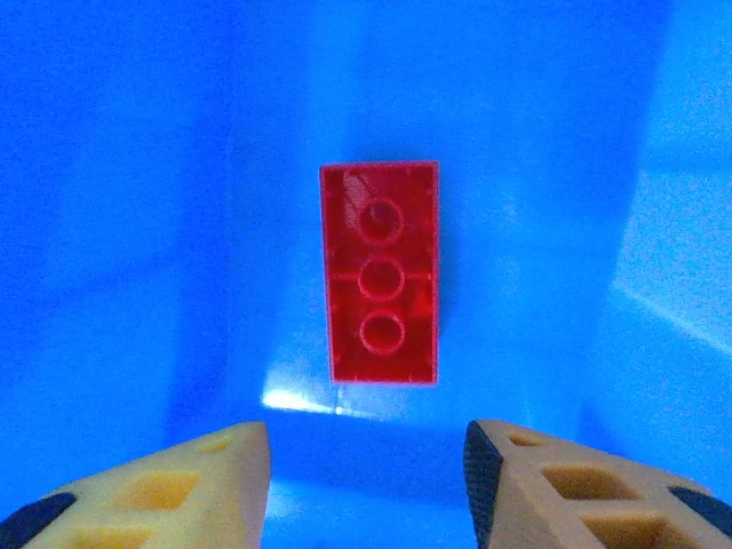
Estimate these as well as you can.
The red brick @ [380, 273] is at a depth of 5.1 in.
The real-world distance between the red brick @ [380, 273] and pixel [308, 76] is approximately 2.5 in.
By my estimate, pixel [308, 76] is 5.3 in from the camera.
Pixel [233, 203] has a depth from the camera of 5.9 in.
